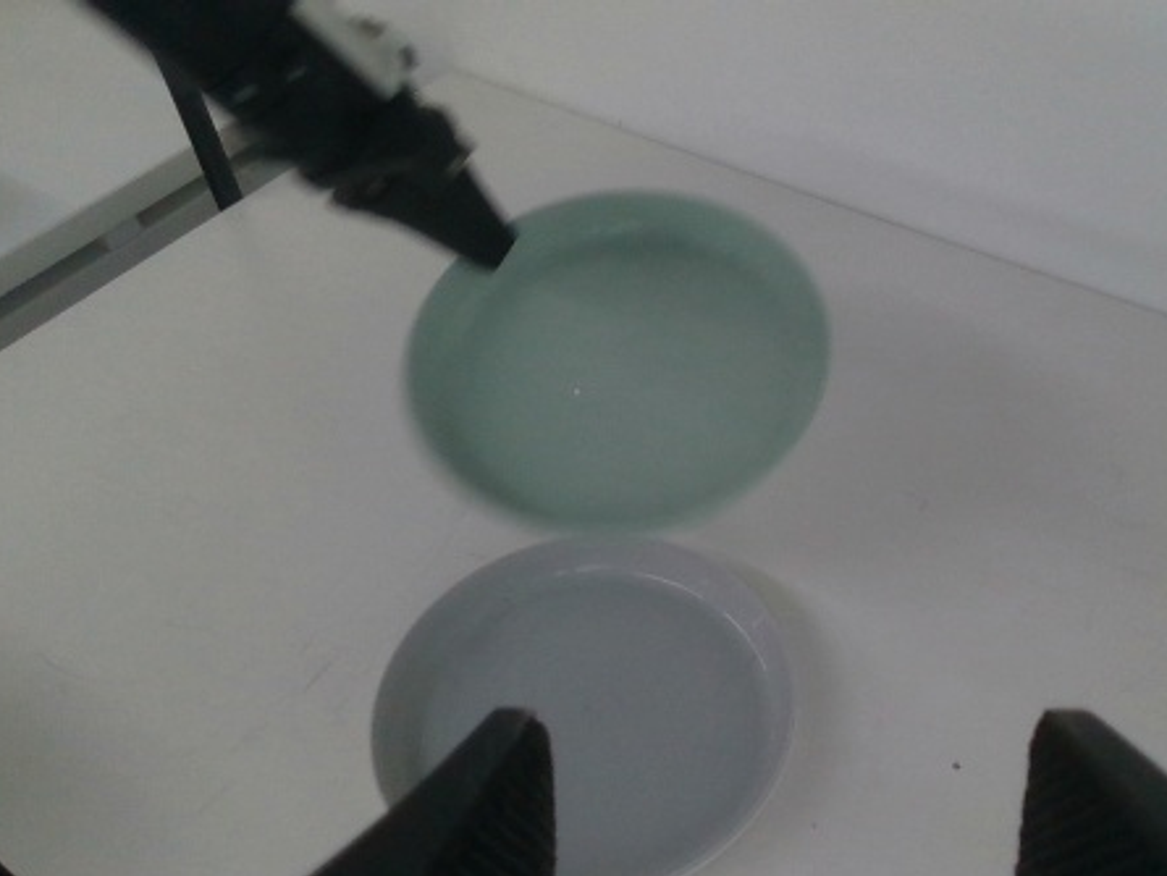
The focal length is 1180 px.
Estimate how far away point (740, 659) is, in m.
0.539
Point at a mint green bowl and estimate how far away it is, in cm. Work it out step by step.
Pixel: (617, 358)
Endpoints: (407, 361), (827, 361)
Span in the image = 827 − 407 = 420 px
Physical span ≈ 18.1 cm
Depth = focal length × physical span / span in the image = 1180 × 18.1 / 420 = 50.9 cm
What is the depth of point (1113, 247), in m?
0.688
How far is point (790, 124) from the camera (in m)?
0.778
